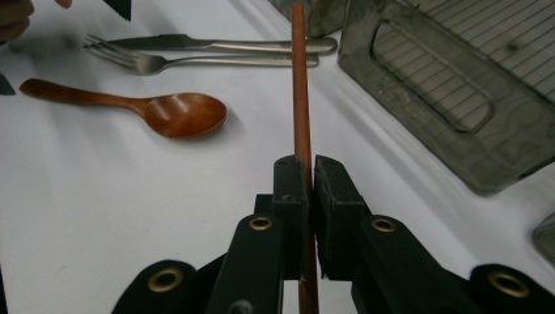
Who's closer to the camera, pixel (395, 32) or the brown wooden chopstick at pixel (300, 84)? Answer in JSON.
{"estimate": "brown wooden chopstick at pixel (300, 84)"}
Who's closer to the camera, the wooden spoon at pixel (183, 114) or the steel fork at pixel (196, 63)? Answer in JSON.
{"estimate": "wooden spoon"}
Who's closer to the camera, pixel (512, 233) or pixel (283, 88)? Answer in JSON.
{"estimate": "pixel (512, 233)"}
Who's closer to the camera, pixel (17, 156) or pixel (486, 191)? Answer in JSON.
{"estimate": "pixel (486, 191)"}
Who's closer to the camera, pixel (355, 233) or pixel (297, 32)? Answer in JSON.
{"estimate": "pixel (355, 233)"}
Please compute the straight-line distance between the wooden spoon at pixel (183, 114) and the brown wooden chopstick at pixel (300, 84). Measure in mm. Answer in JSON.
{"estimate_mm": 118}
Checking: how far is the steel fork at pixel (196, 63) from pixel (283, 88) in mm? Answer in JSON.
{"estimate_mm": 80}
